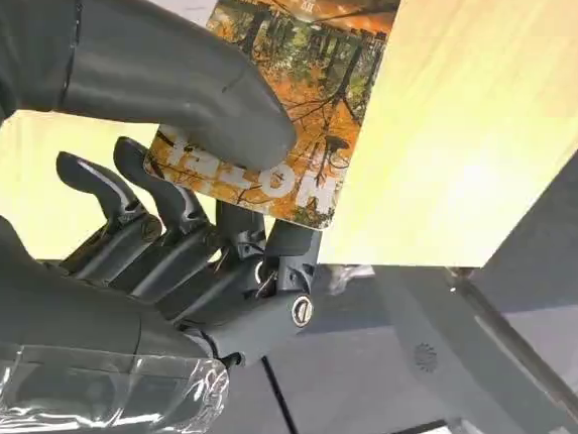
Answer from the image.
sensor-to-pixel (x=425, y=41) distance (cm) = 34.5
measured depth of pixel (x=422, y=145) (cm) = 41.6
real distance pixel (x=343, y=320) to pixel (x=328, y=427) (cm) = 111.6
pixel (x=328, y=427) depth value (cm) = 274.9
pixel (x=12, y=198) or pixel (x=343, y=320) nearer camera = pixel (x=12, y=198)
